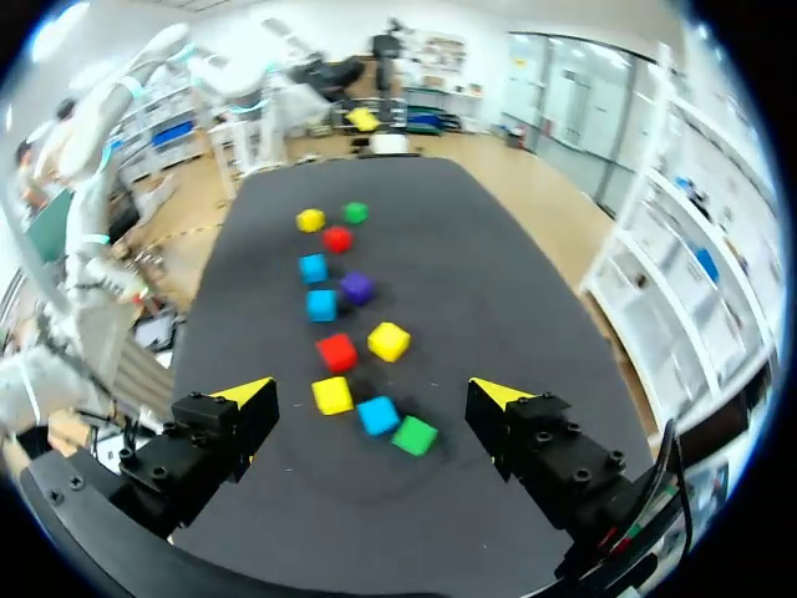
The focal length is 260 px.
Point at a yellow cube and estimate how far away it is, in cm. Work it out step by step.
Location: (389, 341)
Endpoints: (376, 328), (401, 354)
Size in pixels = √((401 - 376)² + (354 - 328)²) = 36 px
Real size ≈ 4.3 cm
Distance from the camera = focal length · real size / size in pixels = 260 · 4.3 / 36 = 31.1 cm
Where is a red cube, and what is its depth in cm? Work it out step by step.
Location: (339, 354)
Endpoints: (330, 337), (346, 368)
Size in pixels = √((346 - 330)² + (368 - 337)²) = 35 px
Real size ≈ 4.1 cm
Distance from the camera = focal length · real size / size in pixels = 260 · 4.1 / 35 = 30.5 cm
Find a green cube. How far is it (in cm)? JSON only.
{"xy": [414, 436], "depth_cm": 22.8}
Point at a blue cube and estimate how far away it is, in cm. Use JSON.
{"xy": [377, 411], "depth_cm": 24.5}
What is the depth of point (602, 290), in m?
1.19
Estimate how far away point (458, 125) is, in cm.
385.8
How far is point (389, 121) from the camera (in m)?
2.27
